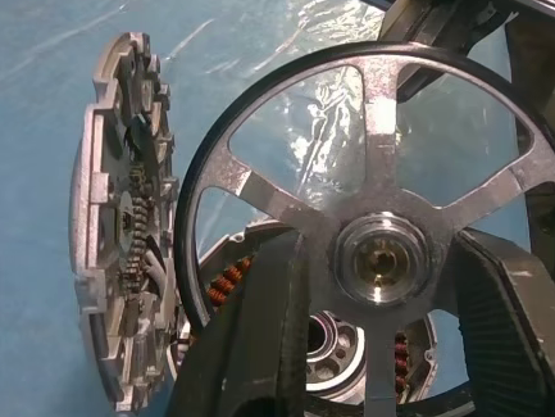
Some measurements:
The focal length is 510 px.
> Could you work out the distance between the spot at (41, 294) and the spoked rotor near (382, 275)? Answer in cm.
about 15.9 cm
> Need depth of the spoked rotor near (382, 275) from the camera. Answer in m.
about 0.094 m
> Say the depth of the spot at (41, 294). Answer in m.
about 0.205 m
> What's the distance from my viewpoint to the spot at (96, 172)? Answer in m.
about 0.101 m
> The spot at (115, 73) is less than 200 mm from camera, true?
yep
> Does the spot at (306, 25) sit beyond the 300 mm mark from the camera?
yep
